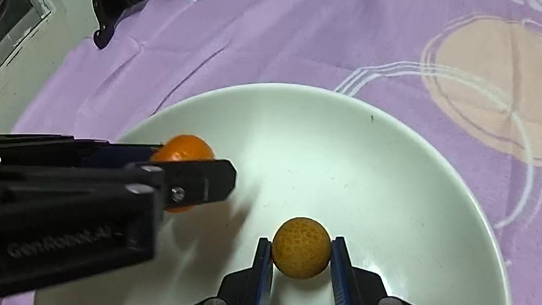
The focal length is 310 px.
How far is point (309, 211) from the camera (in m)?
0.16
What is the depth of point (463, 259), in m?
0.11
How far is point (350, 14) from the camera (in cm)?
26.1
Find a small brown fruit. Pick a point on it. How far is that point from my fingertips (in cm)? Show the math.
Where the fingertips would meet: pixel (306, 254), depth: about 12.9 cm
Small brown fruit: pixel (300, 245), depth: about 11.2 cm
Ahead = object depth - fingertip depth = 11.2 - 12.9 = -1.7 cm
Right of the fingertips: about -0.2 cm
Down from the fingertips: about -0.8 cm
Total distance = sqrt(ahead^2 + right^2 + down^2) = sqrt((-1.7)^2 + (-0.2)^2 + (-0.8)^2) = 1.9 cm
